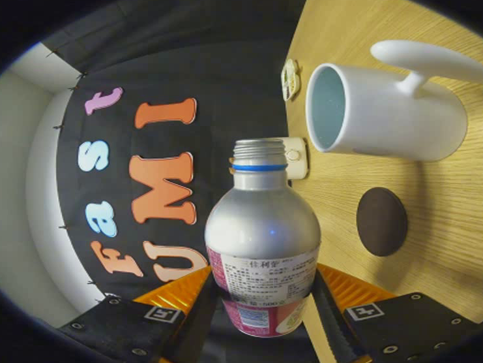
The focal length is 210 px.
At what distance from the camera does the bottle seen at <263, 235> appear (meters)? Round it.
0.09 m
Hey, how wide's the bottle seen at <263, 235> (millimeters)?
61 mm
